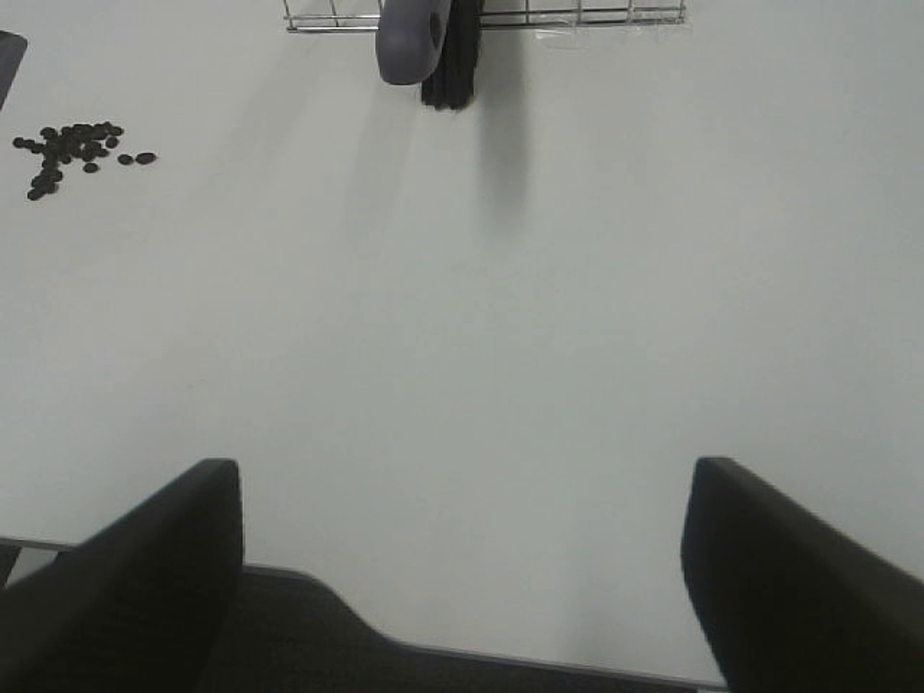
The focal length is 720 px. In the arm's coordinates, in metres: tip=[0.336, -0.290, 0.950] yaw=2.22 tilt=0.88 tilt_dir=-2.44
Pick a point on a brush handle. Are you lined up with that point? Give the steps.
Brush handle: at (412, 25)
Going straight down, the gripper lands at: (484, 647)
Offset right in the picture ≈ -0.025 m
Offset up in the picture ≈ 0.253 m
Picture right, in the arm's axes = (cos(yaw), sin(yaw)) = (cos(2.22), sin(2.22)) = (-0.605, 0.797)
Picture up, in the arm's axes = (-sin(yaw), cos(yaw)) = (-0.797, -0.605)
Move = offset right × picture right + offset up × picture up = -0.025 × (-0.605, 0.797) + 0.253 × (-0.797, -0.605) = (-0.187, -0.173) m
Goal = tip + move = (0.336, -0.290) + (-0.187, -0.173) = (0.149, -0.463) m
Length of the move = √((-0.187)² + (-0.173)²) = 0.255 m
Lined up (within 0.02 m)? 0.255 ≥ 0.02, so no
